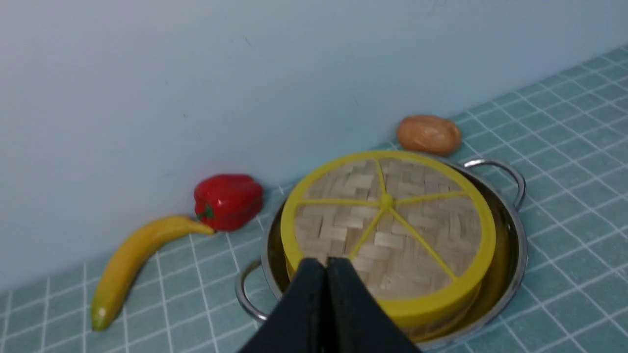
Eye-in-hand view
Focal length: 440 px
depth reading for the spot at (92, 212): 571 mm
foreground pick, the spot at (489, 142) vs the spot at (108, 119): the spot at (108, 119)
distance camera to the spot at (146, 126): 527 mm
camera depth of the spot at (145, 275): 570 mm
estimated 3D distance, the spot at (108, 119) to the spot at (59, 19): 116 mm
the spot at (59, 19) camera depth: 423 mm
